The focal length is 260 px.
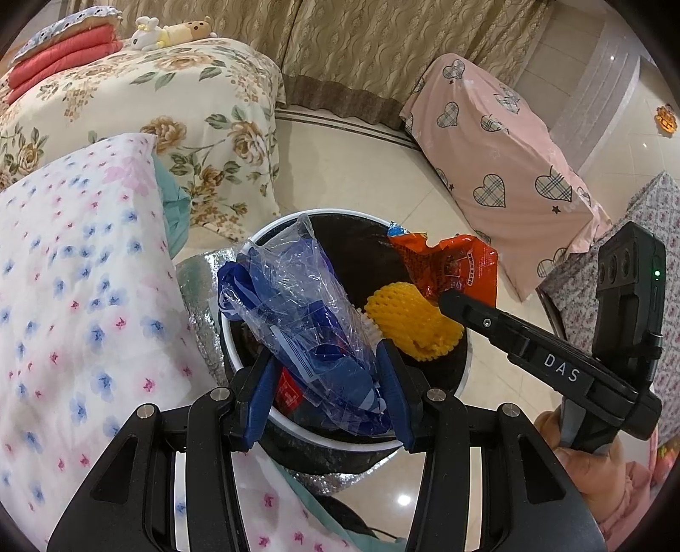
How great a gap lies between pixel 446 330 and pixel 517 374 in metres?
1.007

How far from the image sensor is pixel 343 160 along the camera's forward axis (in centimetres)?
126.2

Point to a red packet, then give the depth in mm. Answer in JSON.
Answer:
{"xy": [289, 390], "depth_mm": 135}

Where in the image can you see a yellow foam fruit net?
[407, 322]

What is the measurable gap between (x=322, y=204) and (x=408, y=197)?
512 millimetres

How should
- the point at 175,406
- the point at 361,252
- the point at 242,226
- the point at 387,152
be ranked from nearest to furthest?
the point at 175,406 < the point at 361,252 < the point at 242,226 < the point at 387,152

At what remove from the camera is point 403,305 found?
0.701 feet

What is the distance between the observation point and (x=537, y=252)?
95.0 centimetres

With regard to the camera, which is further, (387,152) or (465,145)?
(387,152)

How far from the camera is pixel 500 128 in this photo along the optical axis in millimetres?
983

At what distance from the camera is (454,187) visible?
134.1 centimetres

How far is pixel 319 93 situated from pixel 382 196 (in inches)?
40.42

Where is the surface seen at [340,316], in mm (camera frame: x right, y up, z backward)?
(5, -14, -98)

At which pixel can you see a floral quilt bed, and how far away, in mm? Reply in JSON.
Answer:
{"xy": [169, 106], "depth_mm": 490}

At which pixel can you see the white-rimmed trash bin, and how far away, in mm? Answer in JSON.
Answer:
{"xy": [340, 442], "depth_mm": 131}

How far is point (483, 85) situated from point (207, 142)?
1.701m

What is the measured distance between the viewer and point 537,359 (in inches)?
3.31

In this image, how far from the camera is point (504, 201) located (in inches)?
41.59

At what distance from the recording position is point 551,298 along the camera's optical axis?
3.697 ft

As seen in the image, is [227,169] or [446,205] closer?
[227,169]

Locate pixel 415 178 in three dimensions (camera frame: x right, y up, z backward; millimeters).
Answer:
(512, 583, -1390)
